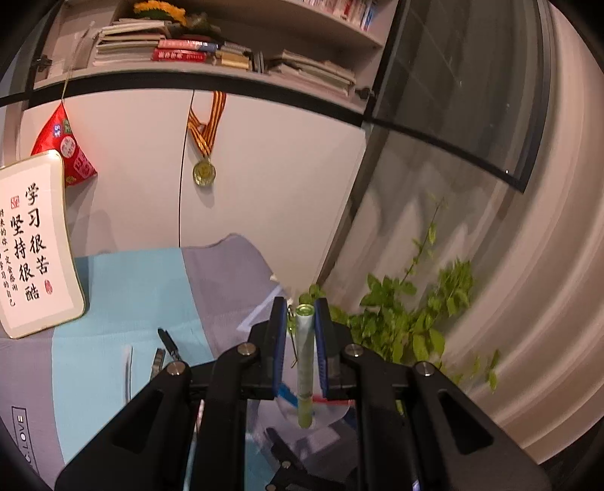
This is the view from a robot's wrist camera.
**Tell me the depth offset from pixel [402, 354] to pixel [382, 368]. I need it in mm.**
Roughly -447 mm

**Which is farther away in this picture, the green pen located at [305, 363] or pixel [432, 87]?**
Pixel [432, 87]

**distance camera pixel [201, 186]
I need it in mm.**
Roughly 531 mm

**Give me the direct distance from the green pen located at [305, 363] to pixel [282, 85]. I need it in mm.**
Roughly 601 mm

